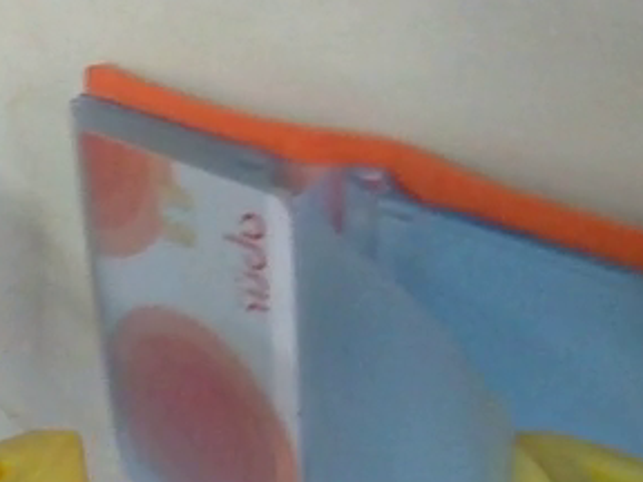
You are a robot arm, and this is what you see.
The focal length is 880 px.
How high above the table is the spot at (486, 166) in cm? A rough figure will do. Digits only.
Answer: 0
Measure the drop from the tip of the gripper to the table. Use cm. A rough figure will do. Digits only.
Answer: 5
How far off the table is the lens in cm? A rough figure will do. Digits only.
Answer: 10
